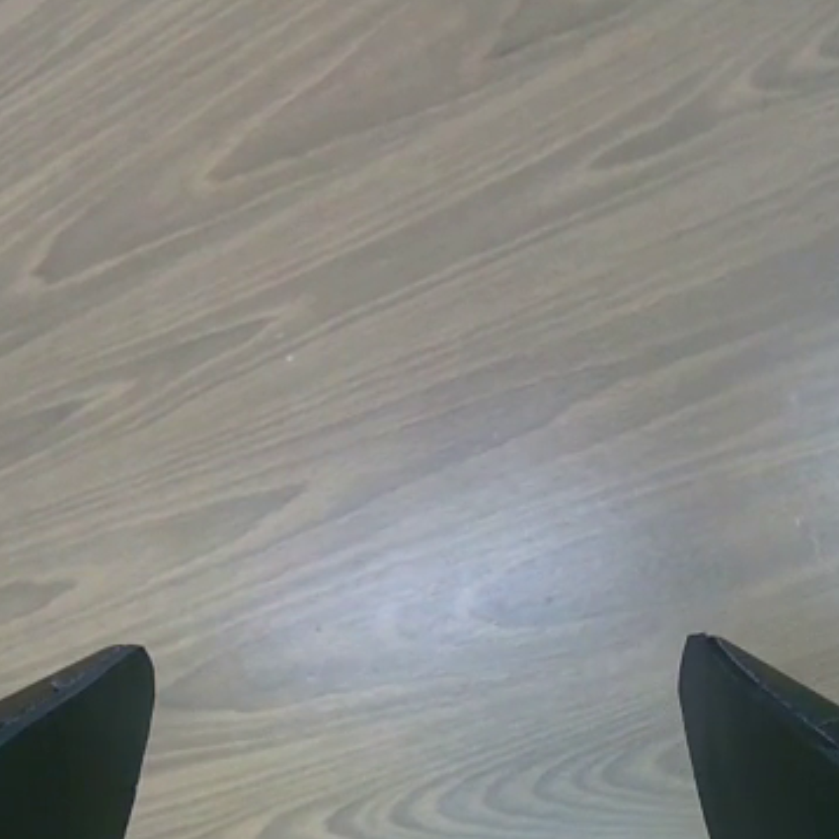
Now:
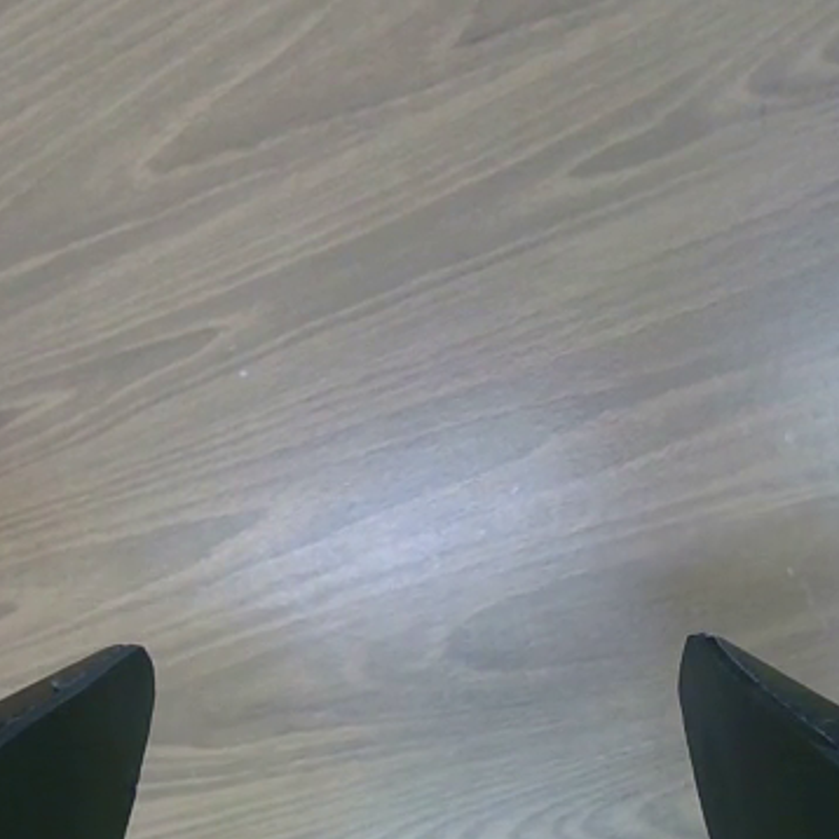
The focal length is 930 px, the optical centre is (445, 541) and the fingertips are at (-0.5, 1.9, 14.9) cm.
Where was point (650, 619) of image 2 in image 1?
[666, 572]
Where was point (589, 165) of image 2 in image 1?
[606, 158]
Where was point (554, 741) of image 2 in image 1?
[576, 693]
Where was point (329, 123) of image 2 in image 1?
[371, 131]
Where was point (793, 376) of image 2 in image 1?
[796, 340]
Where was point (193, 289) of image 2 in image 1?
[245, 285]
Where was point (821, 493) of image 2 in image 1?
[825, 448]
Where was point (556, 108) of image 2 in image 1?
[576, 109]
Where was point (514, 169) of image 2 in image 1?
[538, 165]
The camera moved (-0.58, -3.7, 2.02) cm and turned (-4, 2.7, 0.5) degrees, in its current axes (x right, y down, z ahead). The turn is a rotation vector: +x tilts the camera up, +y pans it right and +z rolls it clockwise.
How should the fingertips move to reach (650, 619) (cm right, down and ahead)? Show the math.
Match in image 1: (666, 572)
Lens distortion: small
With the camera's turn undone = (666, 572) rotated by (4, -2.7, -0.5) degrees = (620, 505)
Disparity in y = 505 − 619 = -114 px
Pixels from centre = 505 − 541 = -36 px
Depth = (focal length × move down − pixels from centre × move ahead) / disparity = (930 × (-3.7) − (-36) × 2.02) / (-114) = (-3441 − (-72.72)) / (-114) = -3368.28 / (-114) = 29.5 cm
Right of the camera = (x − centre x) × depth / focal length = (650 − 445) × 29.5 / 930 = 6.5 cm
Down from the camera = (y − centre y) × depth / focal length = (619 − 541) × 29.5 / 930 = 2.5 cm
Offset = (right, down, depth) − fingertips = (6.5, 2.5, 29.5) − (-0.5, 1.9, 14.9) = (7.0, 0.6, 14.6) cm
Between the fingers? no
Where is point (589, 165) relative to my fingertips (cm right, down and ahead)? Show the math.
Match in image 1: (606, 158)
Lens distortion: small
With the camera's turn undone = (606, 158) rotated by (4, -2.7, -0.5) degrees = (562, 81)
Disparity in y = 81 − 165 = -84 px
Pixels from centre = 81 − 541 = -460 px
Depth = (focal length × move down − pixels from centre × move ahead) / disparity = (930 × (-3.7) − (-460) × 2.02) / (-84) = (-3441 − (-929.2)) / (-84) = -2511.8 / (-84) = 29.9 cm
Right of the camera = (x − centre x) × depth / focal length = (589 − 445) × 29.9 / 930 = 4.6 cm
Down from the camera = (y − centre y) × depth / focal length = (165 − 541) × 29.9 / 930 = -12.1 cm
Offset = (right, down, depth) − fingertips = (4.6, -12.1, 29.9) − (-0.5, 1.9, 14.9) = (5.1, -14.0, 15.0) cm
Between the fingers? no
